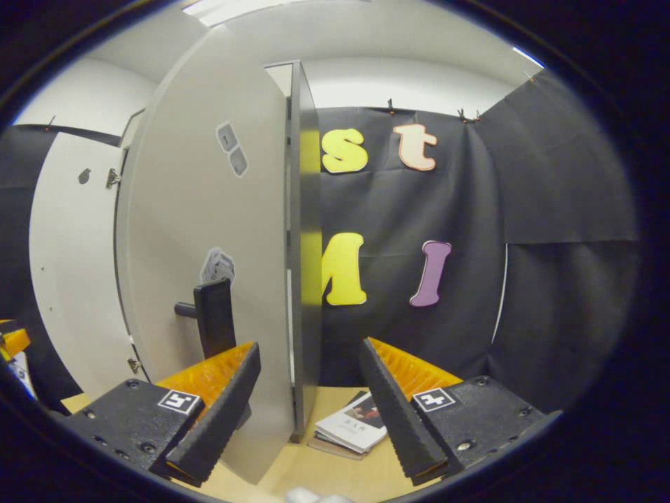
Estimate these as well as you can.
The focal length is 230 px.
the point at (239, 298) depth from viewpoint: 19.1 centimeters.
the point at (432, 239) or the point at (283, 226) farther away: The point at (432, 239).
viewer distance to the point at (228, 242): 17.7 centimeters.
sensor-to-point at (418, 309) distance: 83.2 centimeters.
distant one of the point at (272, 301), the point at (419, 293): The point at (419, 293).
